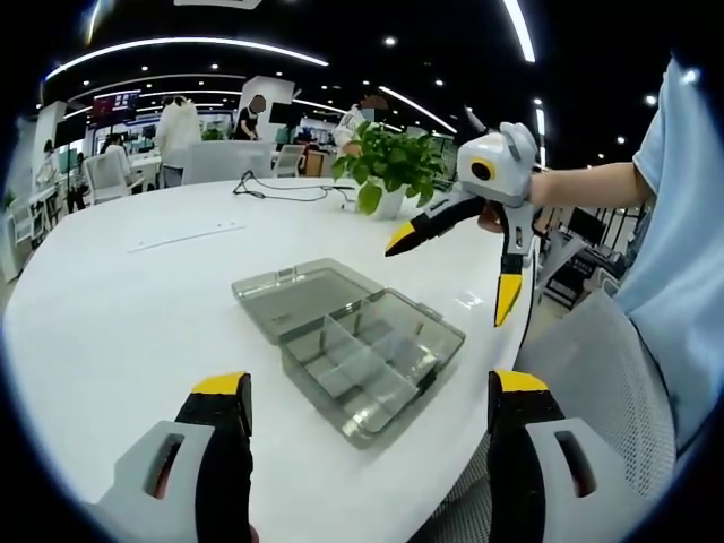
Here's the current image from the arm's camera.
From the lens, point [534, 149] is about 16.8 cm away.
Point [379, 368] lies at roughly 18.6 cm from the camera.
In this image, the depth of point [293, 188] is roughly 91.9 cm.
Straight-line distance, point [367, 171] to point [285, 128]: 349.0 cm.
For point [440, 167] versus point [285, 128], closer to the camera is point [440, 167].
